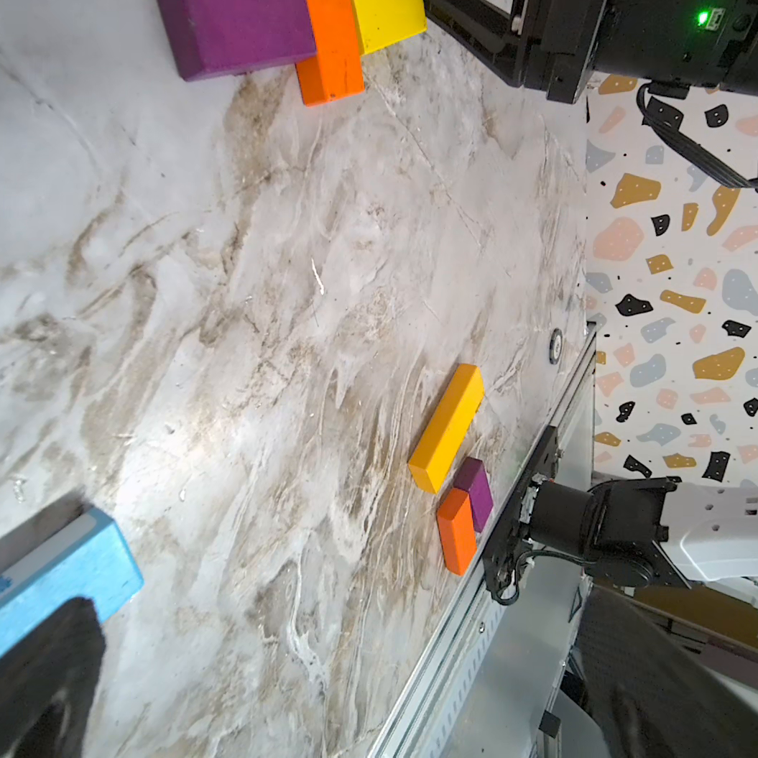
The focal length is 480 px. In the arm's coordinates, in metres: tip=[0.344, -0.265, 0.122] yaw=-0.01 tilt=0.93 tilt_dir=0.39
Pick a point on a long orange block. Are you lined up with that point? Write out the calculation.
Long orange block: pixel (457, 514)
Going straight down, the gripper lands at: (90, 474)
Gap right in the picture ≈ 0.255 m
Gap up in the picture ≈ -0.109 m
Picture right, in the arm's axes = (cos(yaw), sin(yaw)) = (cos(-0.01), sin(-0.01)) = (1.000, -0.010)
Picture up, in the arm's axes = (-sin(yaw), cos(yaw)) = (0.010, 1.000)
Move = gap right × picture right + gap up × picture up = 0.255 × (1.000, -0.010) + (-0.109) × (0.010, 1.000) = (0.254, -0.112) m
Target = tip + move = (0.344, -0.265) + (0.254, -0.112) = (0.598, -0.377) m
Distance to move = √(0.254² + (-0.112)²) = 0.278 m
Lined up (within 0.02 m)? 0.278 ≥ 0.02, so no
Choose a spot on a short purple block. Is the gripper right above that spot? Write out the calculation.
Short purple block: pixel (236, 19)
Going straight down, the gripper lands at: (90, 474)
Gap right in the picture ≈ 0.051 m
Gap up in the picture ≈ 0.144 m
Picture right, in the arm's axes = (cos(yaw), sin(yaw)) = (cos(-0.01), sin(-0.01)) = (1.000, -0.010)
Picture up, in the arm's axes = (-sin(yaw), cos(yaw)) = (0.010, 1.000)
Move = gap right × picture right + gap up × picture up = 0.051 × (1.000, -0.010) + 0.144 × (0.010, 1.000) = (0.052, 0.143) m
Target = tip + move = (0.344, -0.265) + (0.052, 0.143) = (0.396, -0.122) m
Distance to move = √(0.052² + 0.143²) = 0.152 m
Lined up (within 0.02 m)? 0.152 ≥ 0.02, so no
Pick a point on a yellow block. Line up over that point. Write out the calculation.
Yellow block: pixel (437, 447)
Going straight down, the gripper lands at: (90, 474)
Gap right in the picture ≈ 0.218 m
Gap up in the picture ≈ -0.050 m, after correcting for the viewing angle (in raw pixels, the point is above the landing spot)
Picture right, in the arm's axes = (cos(yaw), sin(yaw)) = (cos(-0.01), sin(-0.01)) = (1.000, -0.010)
Picture up, in the arm's axes = (-sin(yaw), cos(yaw)) = (0.010, 1.000)
Move = gap right × picture right + gap up × picture up = 0.218 × (1.000, -0.010) + (-0.050) × (0.010, 1.000) = (0.217, -0.052) m
Target = tip + move = (0.344, -0.265) + (0.217, -0.052) = (0.561, -0.317) m
Distance to move = √(0.217² + (-0.052)²) = 0.223 m
Lined up before the move (within 0.02 m)? 0.223 ≥ 0.02, so no
